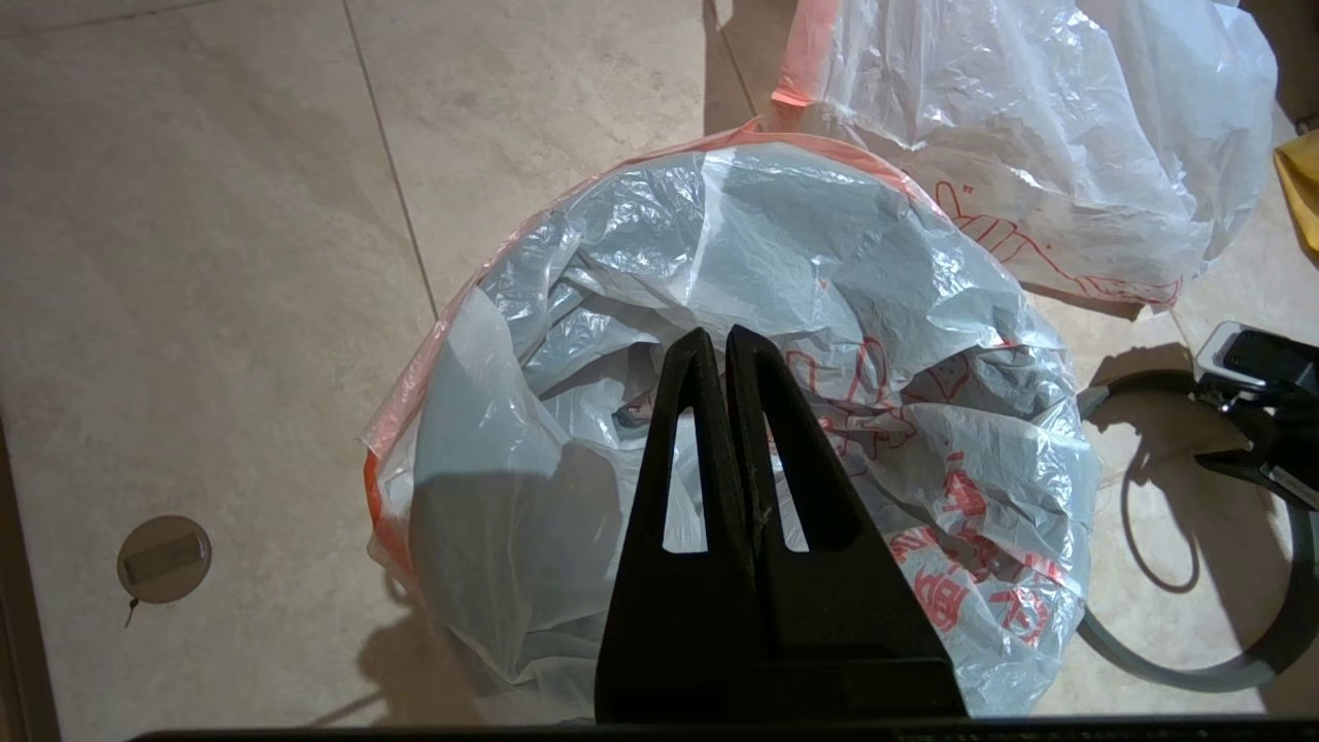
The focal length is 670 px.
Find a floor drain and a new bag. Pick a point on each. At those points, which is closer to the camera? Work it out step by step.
Floor drain: at (162, 558), depth ≈ 47.0 cm
New bag: at (823, 308), depth ≈ 27.9 cm
Comparison: 27.9 < 47.0
Closer to the camera: new bag
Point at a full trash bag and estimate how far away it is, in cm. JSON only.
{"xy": [1030, 124], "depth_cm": 39.9}
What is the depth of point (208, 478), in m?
0.485
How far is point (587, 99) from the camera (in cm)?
58.8
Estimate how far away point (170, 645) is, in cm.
46.0
